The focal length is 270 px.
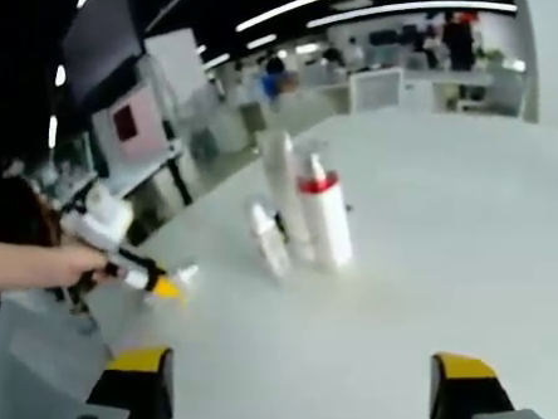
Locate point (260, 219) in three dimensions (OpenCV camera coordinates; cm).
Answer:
(-2.1, 1.2, 30.6)

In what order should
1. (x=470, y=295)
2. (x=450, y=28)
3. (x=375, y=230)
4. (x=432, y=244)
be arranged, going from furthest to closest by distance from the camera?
1. (x=450, y=28)
2. (x=375, y=230)
3. (x=432, y=244)
4. (x=470, y=295)

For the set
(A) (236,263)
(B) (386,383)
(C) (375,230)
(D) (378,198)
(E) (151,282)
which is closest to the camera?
(B) (386,383)

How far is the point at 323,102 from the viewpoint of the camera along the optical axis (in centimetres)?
257.0

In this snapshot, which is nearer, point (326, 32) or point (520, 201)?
point (520, 201)

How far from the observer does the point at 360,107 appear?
1723mm

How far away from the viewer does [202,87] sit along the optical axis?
4.151 m

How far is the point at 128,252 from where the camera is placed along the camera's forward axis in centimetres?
37.4

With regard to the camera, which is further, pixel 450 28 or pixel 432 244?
pixel 450 28

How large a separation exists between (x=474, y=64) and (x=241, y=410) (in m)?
4.591

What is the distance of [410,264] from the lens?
0.999ft

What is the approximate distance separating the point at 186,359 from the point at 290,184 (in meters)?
0.251

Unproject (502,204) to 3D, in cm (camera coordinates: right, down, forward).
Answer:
(37.2, -1.8, 33.3)

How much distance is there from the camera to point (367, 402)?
18.0 cm

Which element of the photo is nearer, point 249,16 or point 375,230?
point 375,230

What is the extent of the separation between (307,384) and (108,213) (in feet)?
1.024

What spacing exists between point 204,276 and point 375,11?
5196 millimetres

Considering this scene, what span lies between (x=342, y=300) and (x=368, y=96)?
5.682 ft

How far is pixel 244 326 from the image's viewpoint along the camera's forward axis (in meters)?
0.302

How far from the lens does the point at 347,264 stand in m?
0.340

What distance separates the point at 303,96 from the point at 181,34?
119.36 inches

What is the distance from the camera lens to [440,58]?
3334 mm

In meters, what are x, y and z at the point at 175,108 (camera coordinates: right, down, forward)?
(-1.710, -1.670, 3.939)
